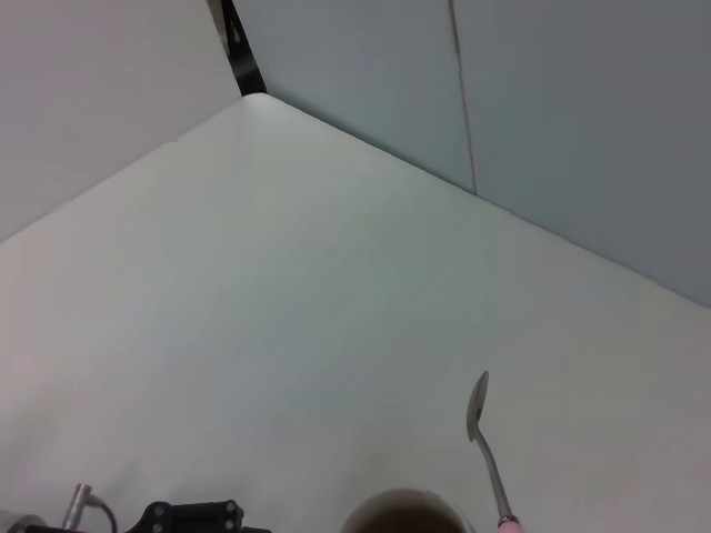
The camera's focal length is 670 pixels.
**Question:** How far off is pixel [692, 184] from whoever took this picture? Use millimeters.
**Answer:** about 456mm

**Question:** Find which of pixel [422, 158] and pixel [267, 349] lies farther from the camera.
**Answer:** pixel [422, 158]

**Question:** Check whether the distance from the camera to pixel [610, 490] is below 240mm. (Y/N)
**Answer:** N

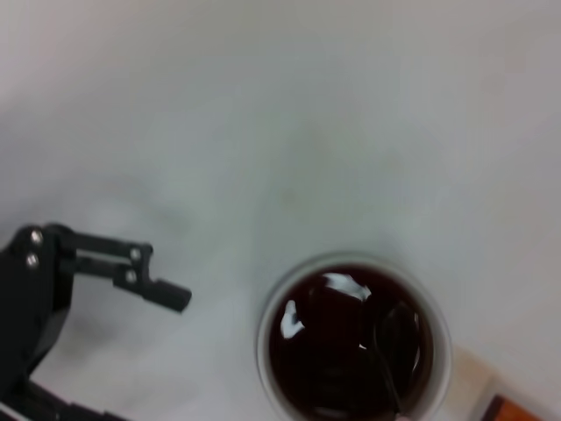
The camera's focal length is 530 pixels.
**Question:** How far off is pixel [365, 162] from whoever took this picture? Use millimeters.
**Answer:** about 316mm

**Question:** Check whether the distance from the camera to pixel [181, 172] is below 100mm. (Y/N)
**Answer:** N

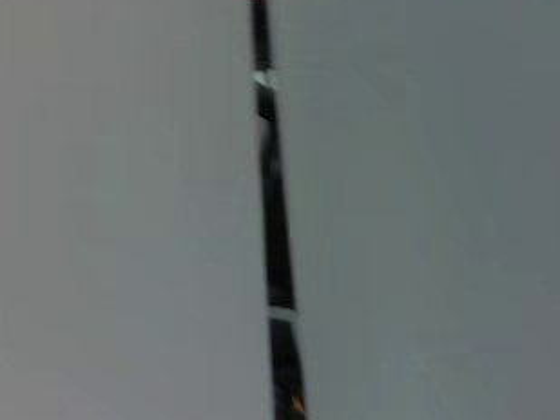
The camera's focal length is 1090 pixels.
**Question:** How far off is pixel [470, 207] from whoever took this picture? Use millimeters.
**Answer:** about 747mm

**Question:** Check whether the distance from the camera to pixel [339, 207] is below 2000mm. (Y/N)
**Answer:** Y

